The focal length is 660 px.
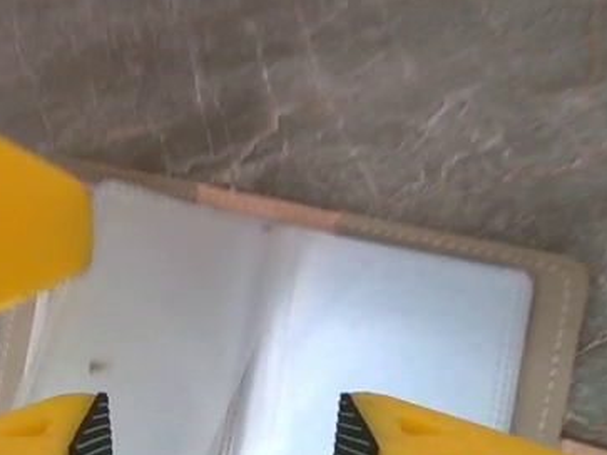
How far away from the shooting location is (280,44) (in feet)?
0.599

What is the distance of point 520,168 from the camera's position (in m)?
0.164

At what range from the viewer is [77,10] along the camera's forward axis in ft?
0.669

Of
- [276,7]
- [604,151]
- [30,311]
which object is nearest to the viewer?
[604,151]

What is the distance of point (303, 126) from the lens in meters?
0.180

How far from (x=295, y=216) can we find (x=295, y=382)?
0.043 m

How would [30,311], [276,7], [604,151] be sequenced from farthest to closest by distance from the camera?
[30,311] > [276,7] > [604,151]

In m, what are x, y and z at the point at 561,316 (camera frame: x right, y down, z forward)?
(0.057, 0.020, 0.156)

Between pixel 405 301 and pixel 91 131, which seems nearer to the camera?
pixel 405 301

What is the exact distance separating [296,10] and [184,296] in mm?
86

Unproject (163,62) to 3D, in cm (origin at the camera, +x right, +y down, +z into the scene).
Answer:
(-4.3, -5.0, 19.4)

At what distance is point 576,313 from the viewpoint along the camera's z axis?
156 millimetres

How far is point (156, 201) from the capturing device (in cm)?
19.2

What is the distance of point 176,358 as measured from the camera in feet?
0.611

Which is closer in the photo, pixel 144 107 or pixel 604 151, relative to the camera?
pixel 604 151

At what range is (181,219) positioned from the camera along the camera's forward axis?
186 mm

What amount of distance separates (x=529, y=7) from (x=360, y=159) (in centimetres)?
5.5

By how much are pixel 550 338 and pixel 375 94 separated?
0.072m

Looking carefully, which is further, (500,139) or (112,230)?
(112,230)

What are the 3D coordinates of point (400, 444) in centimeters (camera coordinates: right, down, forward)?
(1.1, 2.4, 7.7)

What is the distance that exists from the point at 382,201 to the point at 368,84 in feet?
0.103

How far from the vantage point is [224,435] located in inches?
7.32
